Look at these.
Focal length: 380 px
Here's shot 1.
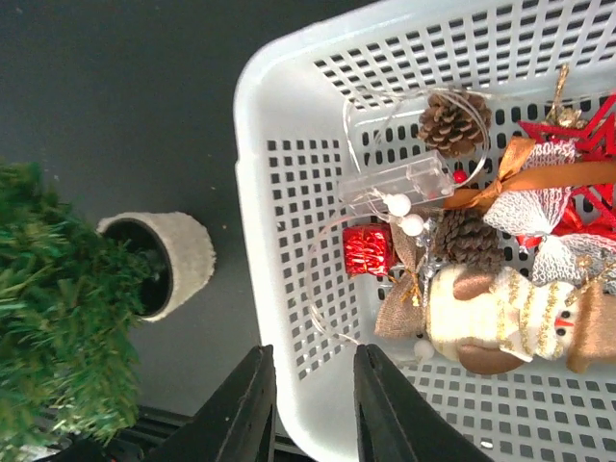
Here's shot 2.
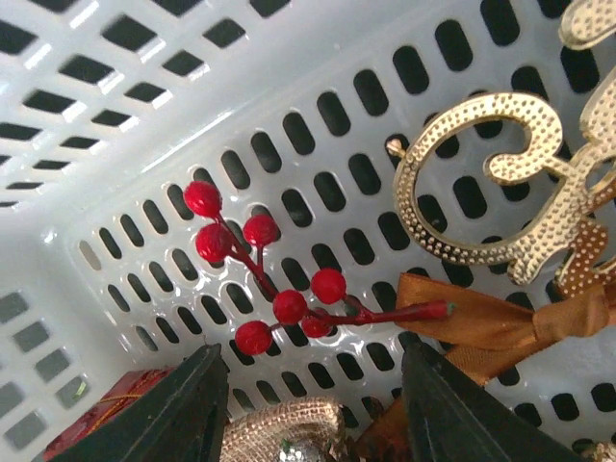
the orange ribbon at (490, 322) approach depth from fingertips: 0.5 centimeters.
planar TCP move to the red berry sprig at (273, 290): 1.2 centimeters left and 1.0 centimeters up.
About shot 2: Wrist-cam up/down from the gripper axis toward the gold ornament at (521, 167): Up.
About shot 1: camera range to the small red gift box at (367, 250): 27.0 centimeters.
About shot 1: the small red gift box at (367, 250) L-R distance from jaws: 3.9 centimeters right.
